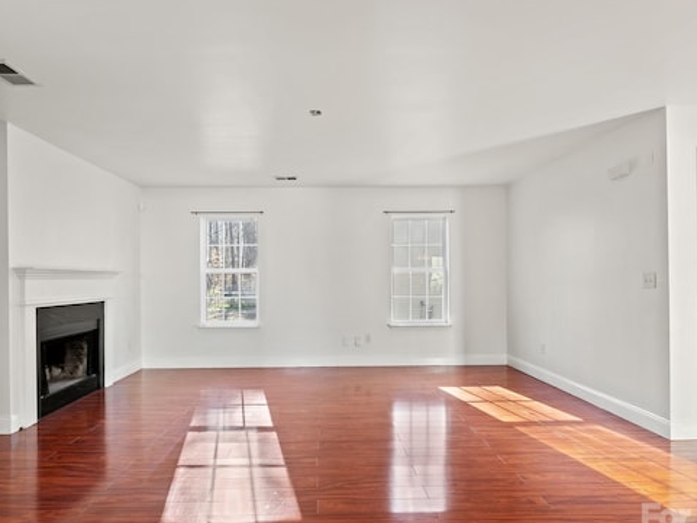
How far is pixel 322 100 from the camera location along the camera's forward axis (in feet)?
13.2

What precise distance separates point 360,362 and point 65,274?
13.2 ft

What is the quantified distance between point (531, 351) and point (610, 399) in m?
2.02

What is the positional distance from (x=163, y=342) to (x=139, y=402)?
2.26 m

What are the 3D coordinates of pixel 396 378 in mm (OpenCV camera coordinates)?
(570, 1411, 6794)

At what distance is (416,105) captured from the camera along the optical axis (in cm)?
417

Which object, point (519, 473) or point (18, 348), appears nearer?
point (519, 473)

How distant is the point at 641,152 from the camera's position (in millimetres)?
4575

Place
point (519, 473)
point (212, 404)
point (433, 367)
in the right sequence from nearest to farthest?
1. point (519, 473)
2. point (212, 404)
3. point (433, 367)

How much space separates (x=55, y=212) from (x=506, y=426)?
4.41 meters

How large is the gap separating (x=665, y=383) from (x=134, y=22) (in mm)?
4223

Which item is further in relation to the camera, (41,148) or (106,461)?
(41,148)

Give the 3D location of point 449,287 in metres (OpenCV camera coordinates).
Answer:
(1.40, 0.37, 7.93)

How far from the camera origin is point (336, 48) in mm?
3113

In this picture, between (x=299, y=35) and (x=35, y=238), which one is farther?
(x=35, y=238)

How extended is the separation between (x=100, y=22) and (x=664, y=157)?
3.86m

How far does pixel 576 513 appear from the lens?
9.27ft

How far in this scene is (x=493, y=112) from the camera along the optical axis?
4.37 m

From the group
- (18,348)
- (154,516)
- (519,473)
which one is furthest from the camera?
(18,348)

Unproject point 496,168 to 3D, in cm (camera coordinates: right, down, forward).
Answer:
(170, -106, 664)

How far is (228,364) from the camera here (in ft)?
25.1

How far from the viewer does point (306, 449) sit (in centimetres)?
389

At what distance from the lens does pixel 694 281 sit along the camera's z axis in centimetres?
427
